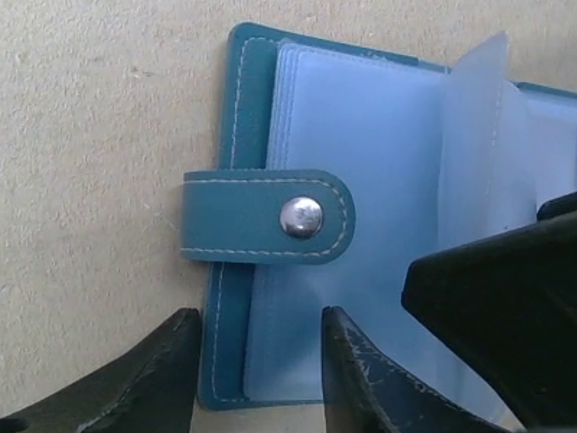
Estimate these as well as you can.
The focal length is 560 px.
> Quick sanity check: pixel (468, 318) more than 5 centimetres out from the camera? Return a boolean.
True
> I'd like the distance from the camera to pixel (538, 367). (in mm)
About 97 millimetres.
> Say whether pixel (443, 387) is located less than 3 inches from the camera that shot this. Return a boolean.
False
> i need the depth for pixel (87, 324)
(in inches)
About 5.6 inches.
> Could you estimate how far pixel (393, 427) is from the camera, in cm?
About 7.0 centimetres.
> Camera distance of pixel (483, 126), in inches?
About 5.9 inches.
